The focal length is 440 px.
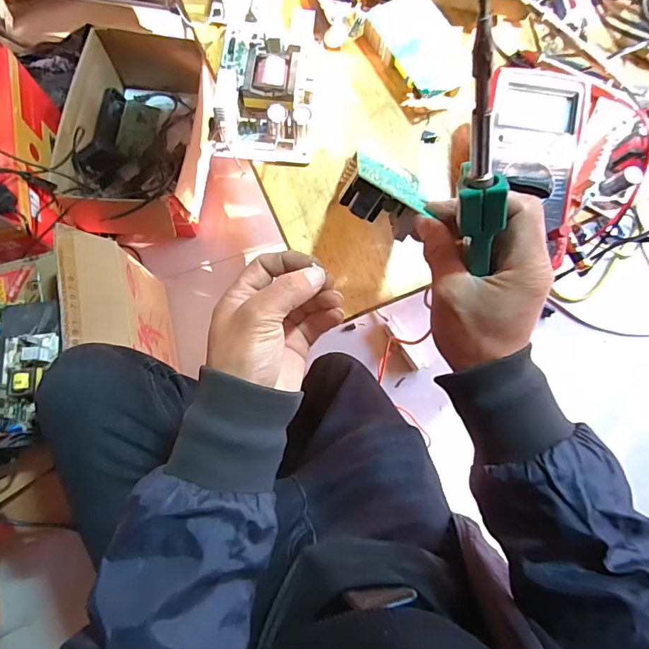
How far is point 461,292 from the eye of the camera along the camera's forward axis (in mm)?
301

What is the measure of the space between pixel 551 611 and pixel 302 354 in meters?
0.244

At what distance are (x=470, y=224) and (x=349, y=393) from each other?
17.23 inches

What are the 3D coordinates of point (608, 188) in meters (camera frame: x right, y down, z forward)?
(0.279, -0.135, 0.442)

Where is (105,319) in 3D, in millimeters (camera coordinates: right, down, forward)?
(-319, -8, 625)

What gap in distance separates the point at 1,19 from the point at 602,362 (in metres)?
1.580

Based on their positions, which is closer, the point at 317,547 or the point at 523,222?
the point at 523,222

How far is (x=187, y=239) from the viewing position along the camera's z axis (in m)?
1.007

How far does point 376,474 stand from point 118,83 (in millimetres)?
1009

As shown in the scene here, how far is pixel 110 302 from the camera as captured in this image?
0.639m

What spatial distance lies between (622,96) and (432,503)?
48.8 cm

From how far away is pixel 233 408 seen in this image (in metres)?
0.290

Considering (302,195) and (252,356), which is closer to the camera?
(252,356)

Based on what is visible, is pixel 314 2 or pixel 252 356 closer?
pixel 252 356

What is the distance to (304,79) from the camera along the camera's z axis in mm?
444

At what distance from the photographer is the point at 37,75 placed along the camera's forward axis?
3.391ft

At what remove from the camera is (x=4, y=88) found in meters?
0.740

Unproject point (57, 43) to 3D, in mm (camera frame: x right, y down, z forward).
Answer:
(-662, -696, 1012)

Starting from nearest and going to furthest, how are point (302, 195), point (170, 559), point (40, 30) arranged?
point (170, 559) → point (302, 195) → point (40, 30)

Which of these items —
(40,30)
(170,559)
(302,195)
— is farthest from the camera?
(40,30)

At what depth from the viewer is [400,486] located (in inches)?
22.23

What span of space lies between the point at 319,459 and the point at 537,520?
0.997 feet

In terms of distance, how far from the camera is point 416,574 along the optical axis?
402mm
